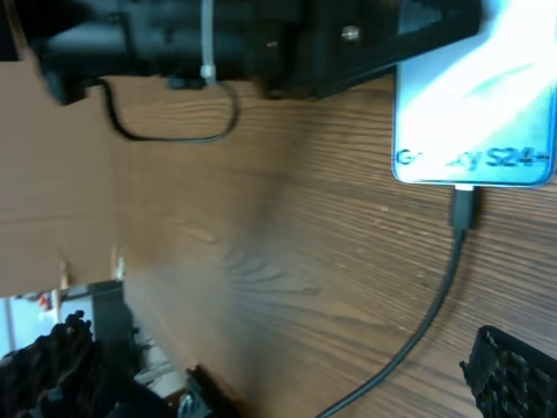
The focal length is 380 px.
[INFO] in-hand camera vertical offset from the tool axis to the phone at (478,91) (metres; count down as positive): -0.05
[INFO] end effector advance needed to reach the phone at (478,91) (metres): 0.13
